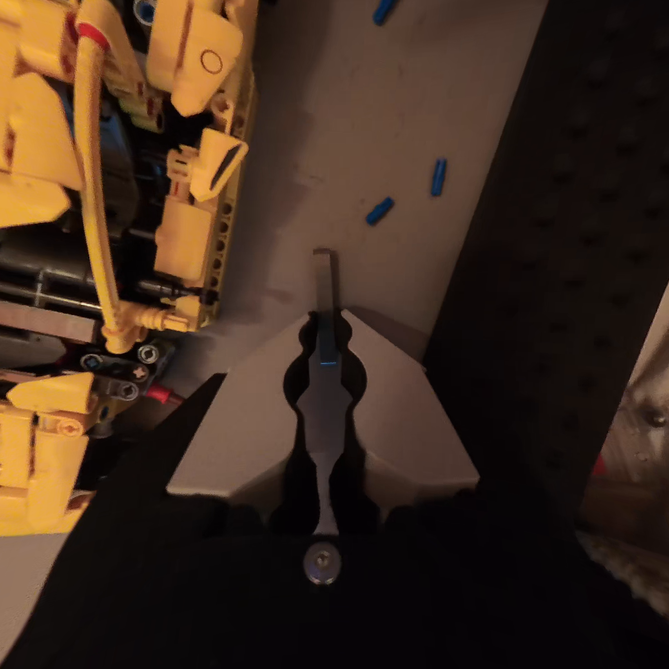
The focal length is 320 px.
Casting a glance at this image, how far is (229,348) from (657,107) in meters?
0.226

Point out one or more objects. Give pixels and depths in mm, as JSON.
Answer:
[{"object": "yellow Lego car model", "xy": [76, 170], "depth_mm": 76}, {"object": "black studded mat", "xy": [564, 170], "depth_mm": 149}]

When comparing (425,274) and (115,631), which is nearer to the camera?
(115,631)

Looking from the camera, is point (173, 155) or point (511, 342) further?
point (511, 342)

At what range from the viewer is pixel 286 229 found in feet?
0.492

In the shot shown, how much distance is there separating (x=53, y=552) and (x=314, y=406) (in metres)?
0.139

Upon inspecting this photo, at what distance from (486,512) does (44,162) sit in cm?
12.2

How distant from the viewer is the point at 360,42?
0.147 metres

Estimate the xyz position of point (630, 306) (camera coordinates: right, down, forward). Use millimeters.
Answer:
(143, -13, 155)

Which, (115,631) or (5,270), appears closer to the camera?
(115,631)

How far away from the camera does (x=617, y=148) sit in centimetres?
14.9

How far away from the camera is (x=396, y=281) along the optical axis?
162 mm

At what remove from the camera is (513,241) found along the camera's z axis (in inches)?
5.92

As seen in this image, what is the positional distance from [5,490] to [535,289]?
0.226m

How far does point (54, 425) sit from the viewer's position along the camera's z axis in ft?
0.333

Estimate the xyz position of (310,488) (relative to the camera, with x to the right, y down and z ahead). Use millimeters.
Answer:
(-13, 80, 162)

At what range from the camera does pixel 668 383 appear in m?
0.170

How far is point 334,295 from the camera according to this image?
15.7 centimetres
